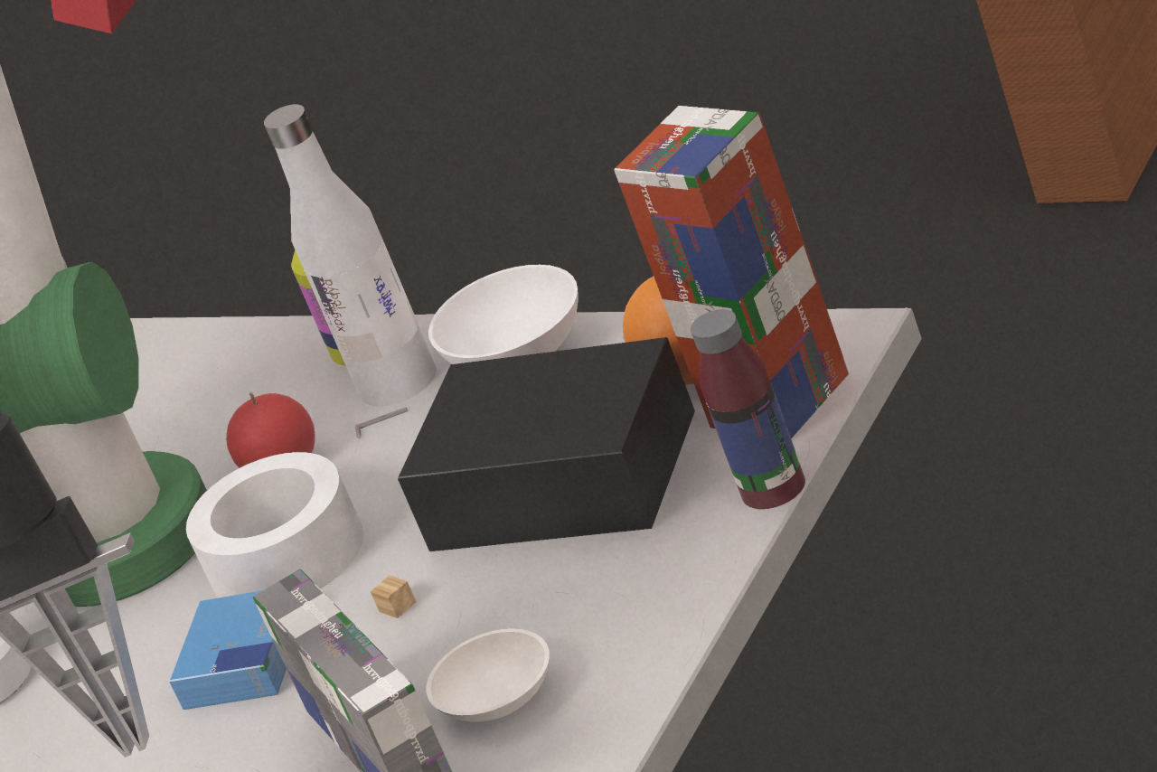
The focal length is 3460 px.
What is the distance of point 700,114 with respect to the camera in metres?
2.25

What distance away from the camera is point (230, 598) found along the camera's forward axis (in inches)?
90.84

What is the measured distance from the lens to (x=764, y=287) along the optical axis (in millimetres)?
2251

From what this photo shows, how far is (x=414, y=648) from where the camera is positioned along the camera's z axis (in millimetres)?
2238

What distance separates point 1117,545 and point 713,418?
1.08m

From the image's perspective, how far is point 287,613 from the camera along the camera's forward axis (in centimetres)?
213.9

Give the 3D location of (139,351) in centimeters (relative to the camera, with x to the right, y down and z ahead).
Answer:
(-34.1, -2.7, 268.2)

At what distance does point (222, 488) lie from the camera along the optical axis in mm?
2382

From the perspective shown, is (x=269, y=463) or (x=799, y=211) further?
(x=799, y=211)

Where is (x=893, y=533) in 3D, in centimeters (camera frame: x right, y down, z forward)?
(30.4, 14.2, 333.3)

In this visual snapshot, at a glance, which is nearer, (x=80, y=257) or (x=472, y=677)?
(x=472, y=677)

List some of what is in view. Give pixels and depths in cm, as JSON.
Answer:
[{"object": "box", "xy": [227, 655], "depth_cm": 225.3}]

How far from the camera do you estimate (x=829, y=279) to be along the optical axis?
12.293 feet

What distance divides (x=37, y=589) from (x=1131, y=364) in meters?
1.66

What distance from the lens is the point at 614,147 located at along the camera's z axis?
4148mm

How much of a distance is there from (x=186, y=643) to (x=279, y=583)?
140mm

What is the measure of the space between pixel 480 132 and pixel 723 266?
2.10 metres

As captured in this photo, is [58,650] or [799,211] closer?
[58,650]
